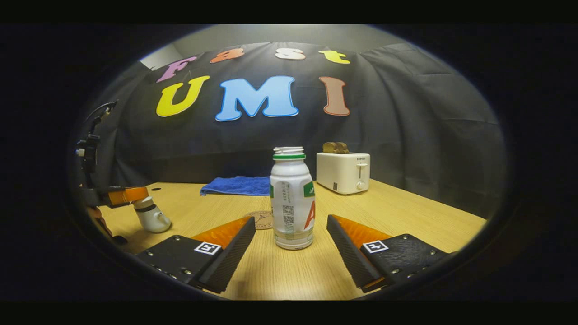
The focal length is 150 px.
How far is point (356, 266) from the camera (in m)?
0.070
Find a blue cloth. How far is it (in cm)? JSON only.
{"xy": [240, 185], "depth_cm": 49.9}
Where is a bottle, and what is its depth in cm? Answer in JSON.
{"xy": [291, 195], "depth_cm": 15.7}
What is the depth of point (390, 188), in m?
0.445
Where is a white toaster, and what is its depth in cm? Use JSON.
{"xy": [342, 167], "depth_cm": 40.3}
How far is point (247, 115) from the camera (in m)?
0.563
